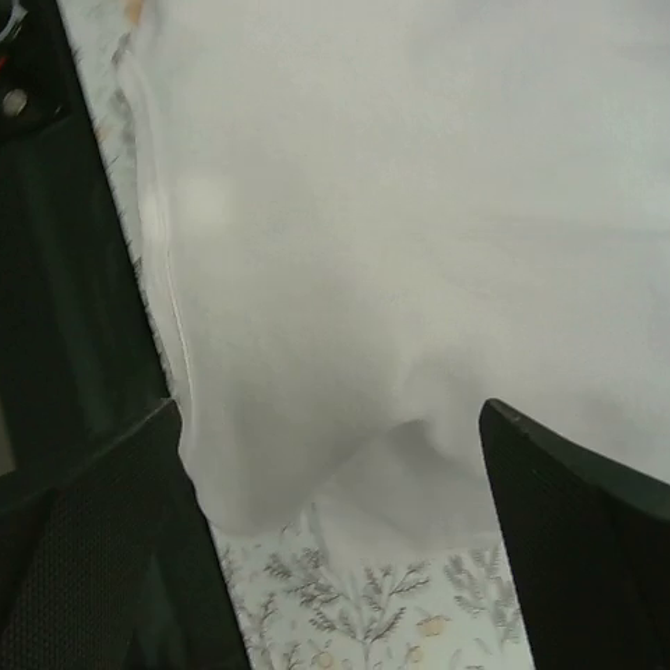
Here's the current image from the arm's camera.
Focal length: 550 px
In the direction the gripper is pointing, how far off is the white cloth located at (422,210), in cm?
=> 20.7 cm
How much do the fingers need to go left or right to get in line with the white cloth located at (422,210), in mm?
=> 56 mm right
